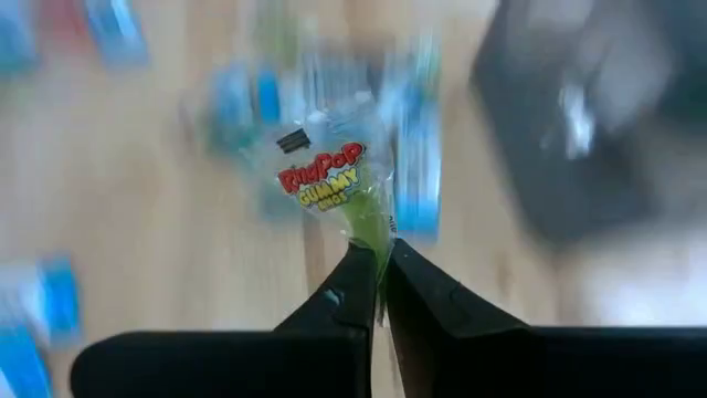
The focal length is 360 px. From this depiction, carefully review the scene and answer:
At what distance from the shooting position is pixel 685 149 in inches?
11.76

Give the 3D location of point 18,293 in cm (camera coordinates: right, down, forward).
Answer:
(-18.0, 5.3, 19.2)

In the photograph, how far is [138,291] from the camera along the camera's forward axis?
0.20m

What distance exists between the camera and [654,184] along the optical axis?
0.953ft

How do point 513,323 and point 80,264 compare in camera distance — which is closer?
point 513,323

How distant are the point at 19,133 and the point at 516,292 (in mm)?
345

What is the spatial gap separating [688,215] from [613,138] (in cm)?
8.1

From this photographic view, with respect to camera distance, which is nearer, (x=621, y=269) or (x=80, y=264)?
(x=80, y=264)

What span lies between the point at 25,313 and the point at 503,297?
270 mm

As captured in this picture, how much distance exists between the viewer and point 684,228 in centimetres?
27.7

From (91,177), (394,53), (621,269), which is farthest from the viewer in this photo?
(394,53)

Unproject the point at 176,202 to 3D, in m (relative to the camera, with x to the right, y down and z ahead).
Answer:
(-0.112, 0.005, 0.230)

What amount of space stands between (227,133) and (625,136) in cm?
33.5

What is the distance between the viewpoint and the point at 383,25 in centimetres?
33.9

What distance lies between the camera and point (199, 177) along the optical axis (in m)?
0.24

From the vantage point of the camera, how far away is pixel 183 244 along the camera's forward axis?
21.9cm

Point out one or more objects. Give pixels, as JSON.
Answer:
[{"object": "green gummy sweet", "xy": [331, 188]}]

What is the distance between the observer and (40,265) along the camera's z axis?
0.660ft
